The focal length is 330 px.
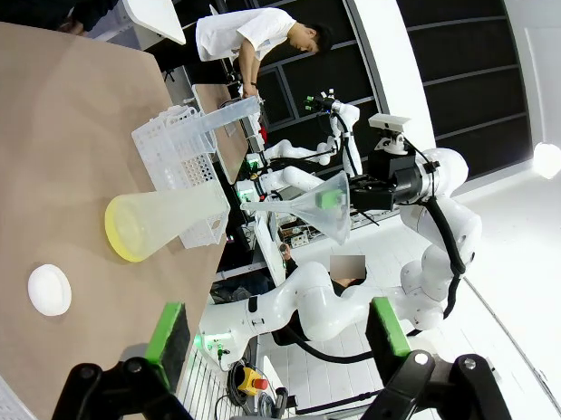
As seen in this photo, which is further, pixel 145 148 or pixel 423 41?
pixel 423 41

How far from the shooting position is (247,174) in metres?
2.38

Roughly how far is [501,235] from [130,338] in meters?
4.38

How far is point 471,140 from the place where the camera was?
4558 millimetres

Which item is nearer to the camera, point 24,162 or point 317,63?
point 24,162

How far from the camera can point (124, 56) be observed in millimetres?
620

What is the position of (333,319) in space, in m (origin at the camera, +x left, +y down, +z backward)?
(-0.135, 0.277, -0.786)

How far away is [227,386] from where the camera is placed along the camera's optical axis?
0.89 meters

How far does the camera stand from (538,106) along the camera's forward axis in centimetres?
414.3

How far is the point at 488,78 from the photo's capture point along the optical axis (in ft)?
13.67

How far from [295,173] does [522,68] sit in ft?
16.97

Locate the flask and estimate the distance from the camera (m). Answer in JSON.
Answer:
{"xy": [166, 220], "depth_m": 0.426}

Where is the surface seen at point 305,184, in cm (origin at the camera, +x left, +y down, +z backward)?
(-14.6, -14.9, -187.5)

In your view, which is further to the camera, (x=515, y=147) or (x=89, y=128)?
(x=515, y=147)

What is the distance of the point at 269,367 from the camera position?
4.012 feet

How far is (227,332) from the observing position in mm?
856

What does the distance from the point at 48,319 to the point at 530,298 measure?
11.971 feet

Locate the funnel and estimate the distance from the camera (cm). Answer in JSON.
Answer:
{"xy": [320, 206], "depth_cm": 45.2}

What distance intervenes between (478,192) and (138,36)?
526.9 centimetres
